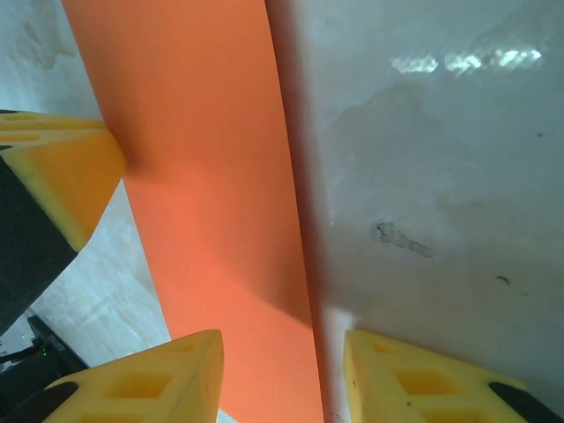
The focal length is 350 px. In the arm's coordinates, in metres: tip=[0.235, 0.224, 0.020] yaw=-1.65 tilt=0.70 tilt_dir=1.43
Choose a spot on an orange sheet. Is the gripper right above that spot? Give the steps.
Orange sheet: at (182, 70)
Spot straight below the gripper: (309, 323)
Gap right in the picture ≈ -0.043 m
Gap up in the picture ≈ 0.068 m
Picture right, in the arm's axes = (cos(yaw), sin(yaw)) = (cos(-1.65), sin(-1.65)) = (-0.079, -0.997)
Picture up, in the arm's axes = (-sin(yaw), cos(yaw)) = (0.997, -0.079)
Move = gap right × picture right + gap up × picture up = -0.043 × (-0.079, -0.997) + 0.068 × (0.997, -0.079) = (0.071, 0.037) m
Target = tip + move = (0.235, 0.224) + (0.071, 0.037) = (0.306, 0.261) m
Distance to move = √(0.071² + 0.037²) = 0.080 m
Lined up (within 0.02 m)? 0.080 ≥ 0.02, so no
